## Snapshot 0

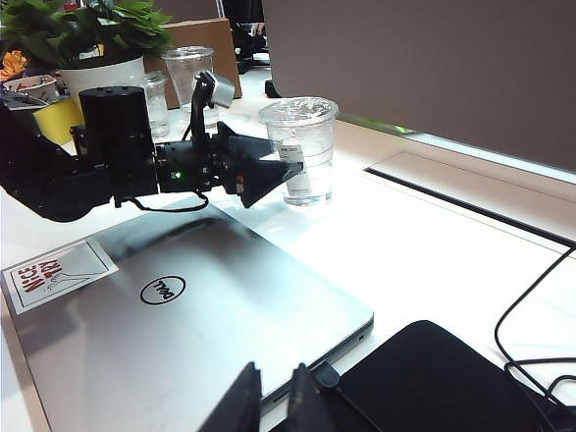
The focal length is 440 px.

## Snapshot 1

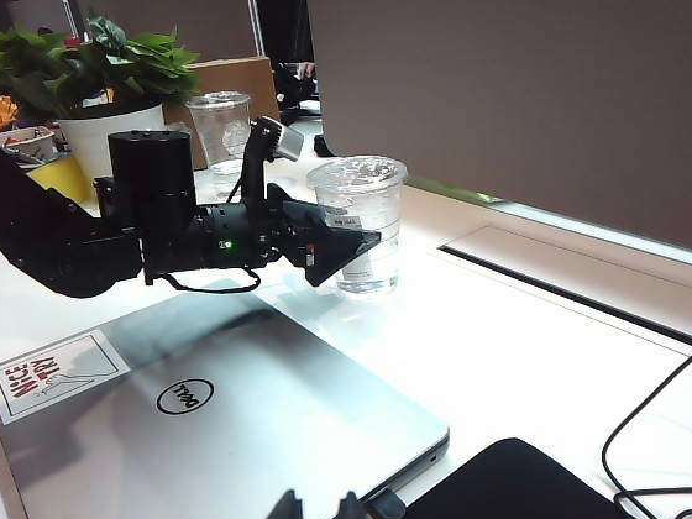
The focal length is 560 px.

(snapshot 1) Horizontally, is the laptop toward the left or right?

left

